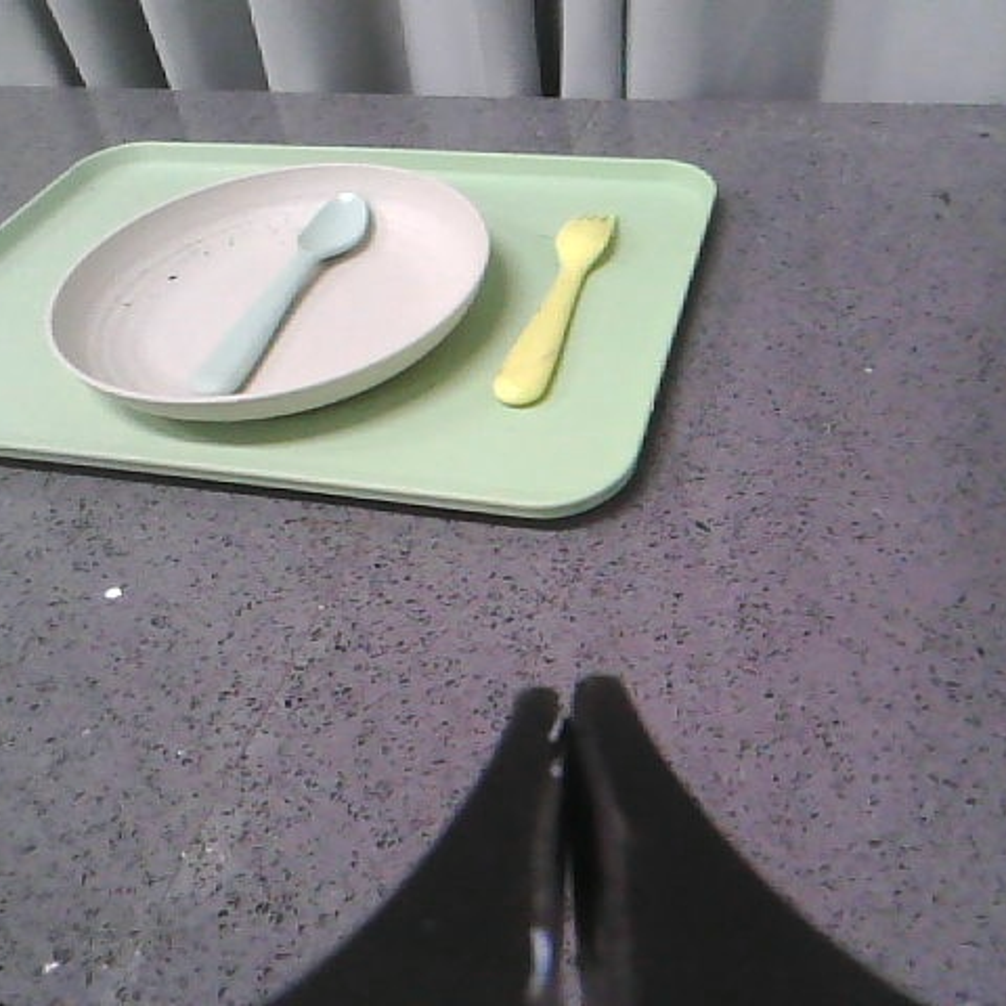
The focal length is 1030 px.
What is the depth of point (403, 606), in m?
0.354
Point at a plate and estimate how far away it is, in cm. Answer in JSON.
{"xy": [154, 298], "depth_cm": 50.3}
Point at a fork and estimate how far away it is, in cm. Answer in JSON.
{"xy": [585, 235], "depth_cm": 50.9}
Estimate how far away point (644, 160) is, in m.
0.553
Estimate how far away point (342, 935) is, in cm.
27.2
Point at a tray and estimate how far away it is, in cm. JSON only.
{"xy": [428, 439], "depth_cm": 41.6}
